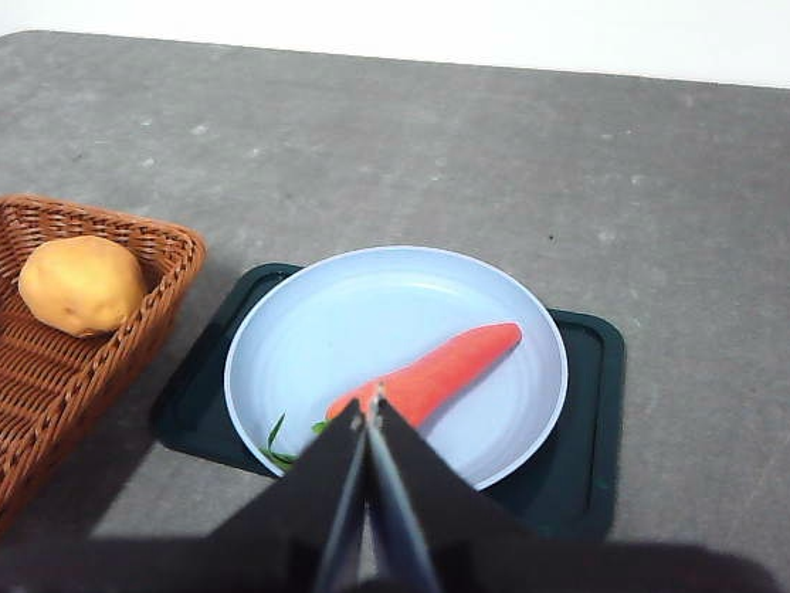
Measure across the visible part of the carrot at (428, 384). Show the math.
Physical size ~ 2.9 cm
Edges: (416, 360), (440, 407)
Apparent size = sqrt((440 - 416)**2 + (407 - 360)**2) = 53 px
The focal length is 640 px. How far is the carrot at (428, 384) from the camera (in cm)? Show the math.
Depth = focal length * physical size / apparent size = 640 * 2.9 / 53 = 35.0 cm
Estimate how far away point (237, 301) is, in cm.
44.7
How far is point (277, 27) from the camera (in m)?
0.771
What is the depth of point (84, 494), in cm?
35.4
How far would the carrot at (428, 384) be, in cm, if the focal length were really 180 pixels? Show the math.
Depth = focal length * physical size / apparent size = 180 * 2.9 / 53 = 9.8 cm
